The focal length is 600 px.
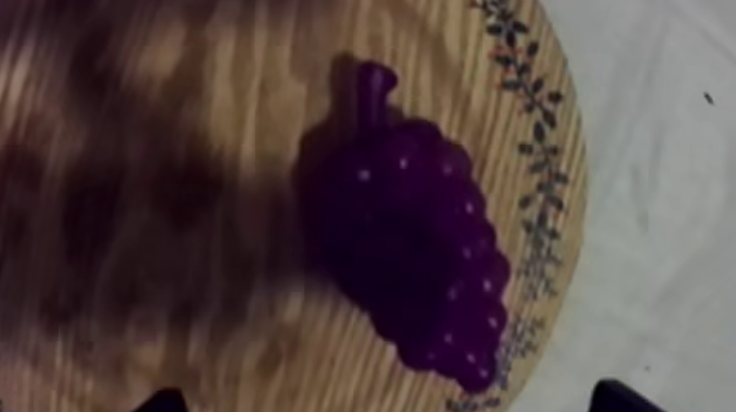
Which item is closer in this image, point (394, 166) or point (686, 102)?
point (394, 166)

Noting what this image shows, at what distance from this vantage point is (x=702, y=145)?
11.66 inches

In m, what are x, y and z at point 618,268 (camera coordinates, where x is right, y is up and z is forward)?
(0.131, -0.031, 0.290)

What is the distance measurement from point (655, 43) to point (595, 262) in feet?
0.398

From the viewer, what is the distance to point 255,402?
0.835 feet

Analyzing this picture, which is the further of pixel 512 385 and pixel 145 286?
pixel 512 385

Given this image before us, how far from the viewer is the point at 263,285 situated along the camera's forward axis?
0.249 m

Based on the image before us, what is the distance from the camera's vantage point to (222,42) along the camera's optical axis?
0.233m

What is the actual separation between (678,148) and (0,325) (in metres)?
0.349

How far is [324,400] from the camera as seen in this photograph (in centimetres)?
26.2

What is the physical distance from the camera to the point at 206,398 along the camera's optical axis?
0.249 meters

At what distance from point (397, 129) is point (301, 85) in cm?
4.4

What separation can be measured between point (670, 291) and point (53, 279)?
1.030ft

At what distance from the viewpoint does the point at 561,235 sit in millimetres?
279

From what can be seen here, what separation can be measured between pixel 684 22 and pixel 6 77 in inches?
13.34

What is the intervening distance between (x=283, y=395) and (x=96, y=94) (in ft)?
0.508

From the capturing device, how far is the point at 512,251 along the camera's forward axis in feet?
0.896

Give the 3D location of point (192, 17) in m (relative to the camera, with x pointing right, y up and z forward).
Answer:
(-0.072, 0.078, 0.229)

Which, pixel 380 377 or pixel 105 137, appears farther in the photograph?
pixel 380 377

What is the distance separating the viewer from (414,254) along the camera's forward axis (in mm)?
245

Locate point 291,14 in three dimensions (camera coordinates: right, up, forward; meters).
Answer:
(-0.032, 0.080, 0.238)
